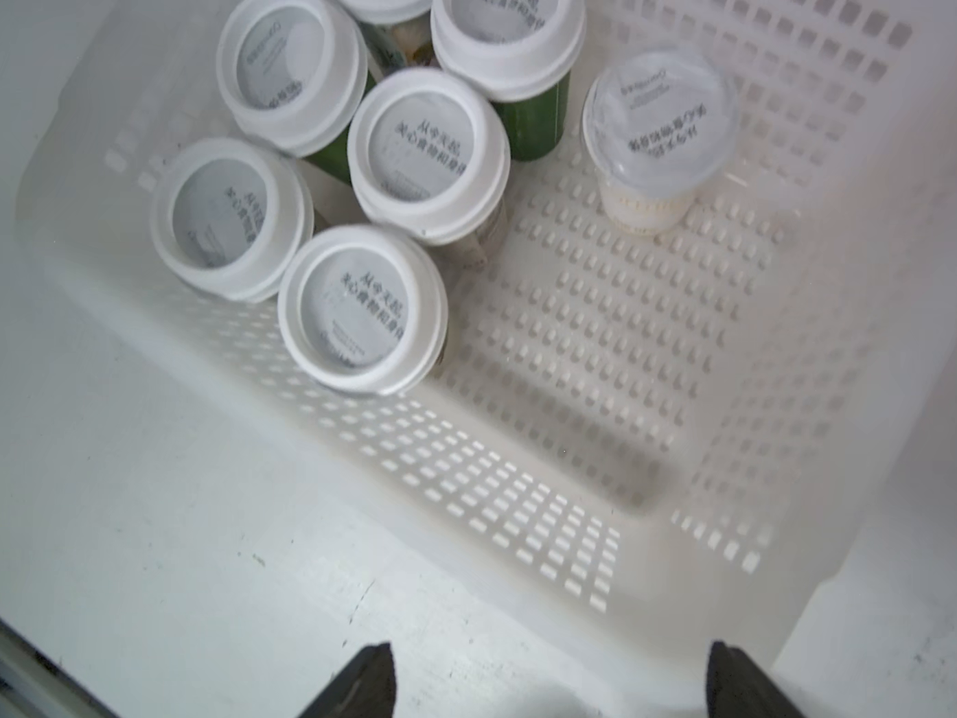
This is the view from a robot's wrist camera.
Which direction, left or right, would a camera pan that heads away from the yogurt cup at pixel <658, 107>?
Left.
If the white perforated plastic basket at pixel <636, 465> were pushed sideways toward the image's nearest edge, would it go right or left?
Right.
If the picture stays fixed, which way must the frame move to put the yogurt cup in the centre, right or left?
Right.
